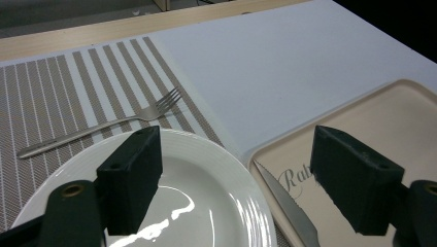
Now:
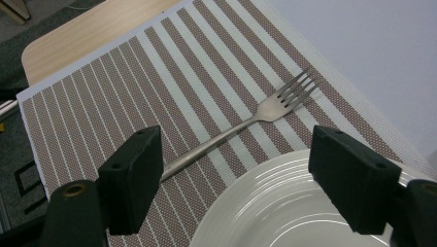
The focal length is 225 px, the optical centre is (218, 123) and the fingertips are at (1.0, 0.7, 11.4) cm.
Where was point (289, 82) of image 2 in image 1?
[165, 95]
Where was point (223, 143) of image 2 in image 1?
[107, 131]
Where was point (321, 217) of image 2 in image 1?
[163, 184]
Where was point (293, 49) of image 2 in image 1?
[174, 77]
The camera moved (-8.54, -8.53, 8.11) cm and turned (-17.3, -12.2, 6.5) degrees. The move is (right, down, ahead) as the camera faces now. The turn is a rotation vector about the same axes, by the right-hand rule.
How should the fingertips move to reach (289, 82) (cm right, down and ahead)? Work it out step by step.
Match in image 1: (165, 95)
Lens distortion: small
Corrected for the turn = (165, 95) rotated by (17.3, 12.2, -6.5) degrees = (205, 27)
Disparity in x = 205 − 289 = -84 px
Pixels from centre = 205 − 218 = -13 px
Depth = (focal length × move right − pixels from centre × move ahead) ÷ disparity = (225 × (-8.54) − (-13) × 8.11) ÷ (-84) = (-1921.5 − (-105.43)) ÷ (-84) = -1816.07 ÷ (-84) = 21.6 cm
Right of the camera = (x − centre x) × depth ÷ focal length = (289 − 218) × 21.6 ÷ 225 = 6.8 cm
Down from the camera = (y − centre y) × depth ÷ focal length = (82 − 123) × 21.6 ÷ 225 = -3.9 cm
Offset = (right, down, depth) − fingertips = (6.8, -3.9, 21.6) − (1.0, 0.7, 11.4) = (5.8, -4.6, 10.2) cm
If I closed now, would that point be between the fingertips? no
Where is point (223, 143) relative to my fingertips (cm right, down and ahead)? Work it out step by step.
Match in image 1: (107, 131)
Lens distortion: small
Corrected for the turn = (107, 131) rotated by (17.3, 12.2, -6.5) degrees = (157, 73)
Disparity in y = 73 − 143 = -70 px
Pixels from centre = 73 − 123 = -50 px
Depth = (focal length × move down − pixels from centre × move ahead) ÷ disparity = (225 × (-8.53) − (-50) × 8.11) ÷ (-70) = (-1919.25 − (-405.5)) ÷ (-70) = -1513.75 ÷ (-70) = 21.6 cm
Right of the camera = (x − centre x) × depth ÷ focal length = (223 − 218) × 21.6 ÷ 225 = 0.5 cm
Down from the camera = (y − centre y) × depth ÷ focal length = (143 − 123) × 21.6 ÷ 225 = 1.9 cm
Offset = (right, down, depth) − fingertips = (0.5, 1.9, 21.6) − (1.0, 0.7, 11.4) = (-0.5, 1.2, 10.2) cm
If I closed now, would that point be between the fingertips? no
